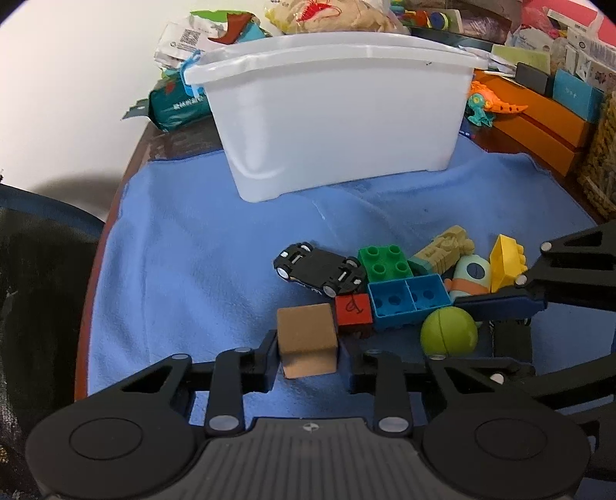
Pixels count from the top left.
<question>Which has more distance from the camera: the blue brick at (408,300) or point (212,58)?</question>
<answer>point (212,58)</answer>
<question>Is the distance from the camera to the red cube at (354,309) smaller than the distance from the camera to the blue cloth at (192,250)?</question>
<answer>yes</answer>
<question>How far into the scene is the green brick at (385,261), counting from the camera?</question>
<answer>approx. 18.0 cm</answer>
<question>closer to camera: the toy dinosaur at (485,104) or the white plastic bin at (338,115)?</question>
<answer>the white plastic bin</answer>
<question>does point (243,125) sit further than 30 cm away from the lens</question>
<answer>no</answer>
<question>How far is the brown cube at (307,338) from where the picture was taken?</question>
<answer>approx. 13.6 cm</answer>
